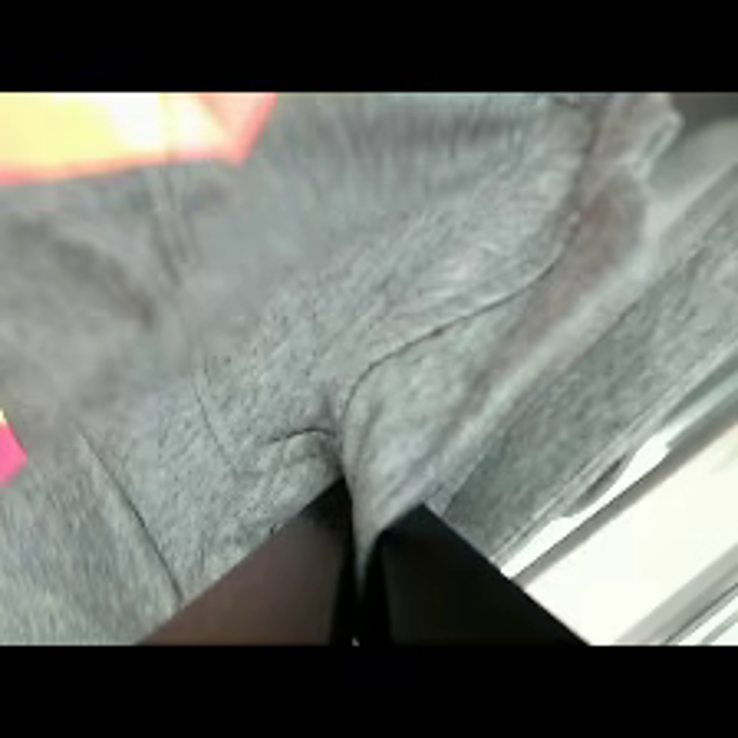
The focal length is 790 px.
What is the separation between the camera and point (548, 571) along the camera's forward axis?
1.365 feet

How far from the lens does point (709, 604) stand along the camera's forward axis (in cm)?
44.0

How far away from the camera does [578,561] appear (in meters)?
0.419

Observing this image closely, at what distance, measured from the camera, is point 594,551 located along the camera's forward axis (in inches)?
16.51

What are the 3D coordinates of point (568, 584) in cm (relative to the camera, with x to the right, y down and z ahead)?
(11.9, 10.8, 42.1)

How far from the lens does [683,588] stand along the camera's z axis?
0.437m

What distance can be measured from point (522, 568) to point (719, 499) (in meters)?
0.117

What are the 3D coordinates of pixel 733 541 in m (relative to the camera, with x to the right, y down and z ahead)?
(0.213, 0.088, 0.434)

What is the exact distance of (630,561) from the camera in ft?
1.398

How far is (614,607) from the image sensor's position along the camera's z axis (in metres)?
0.430

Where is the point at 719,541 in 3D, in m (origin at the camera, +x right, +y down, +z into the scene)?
(0.206, 0.088, 0.433)

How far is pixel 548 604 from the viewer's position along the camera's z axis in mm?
421

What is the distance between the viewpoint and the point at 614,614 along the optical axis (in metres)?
0.431
